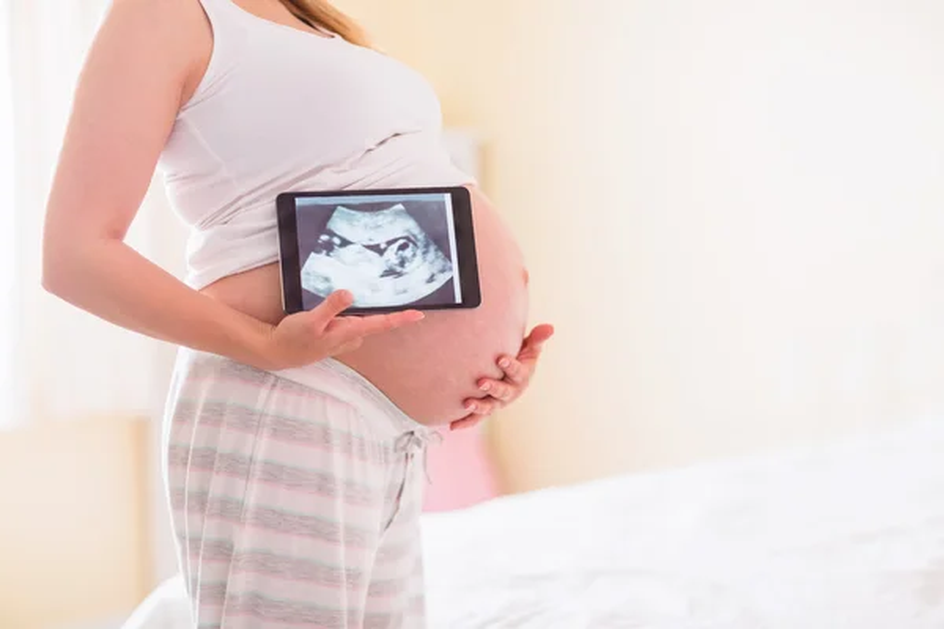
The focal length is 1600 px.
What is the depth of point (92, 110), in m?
1.50
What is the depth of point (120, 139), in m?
1.50
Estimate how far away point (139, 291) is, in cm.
149.7
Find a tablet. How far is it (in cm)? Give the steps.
Location: (378, 249)
Edges: (279, 246), (474, 252)
Span in the image = sqrt((474 - 279)**2 + (252 - 246)**2) = 195 px
Real span ~ 19.5 cm
Depth = focal length * real span / span in the image = 1600 * 19.5 / 195 = 160.0 cm
